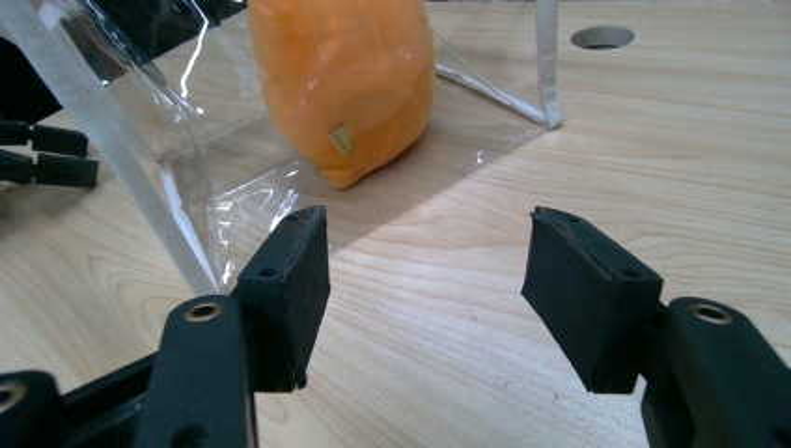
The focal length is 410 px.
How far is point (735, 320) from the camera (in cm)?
6.5
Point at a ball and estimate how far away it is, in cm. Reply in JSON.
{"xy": [340, 79], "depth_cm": 21.0}
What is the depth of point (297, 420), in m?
0.168
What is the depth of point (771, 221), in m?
0.191
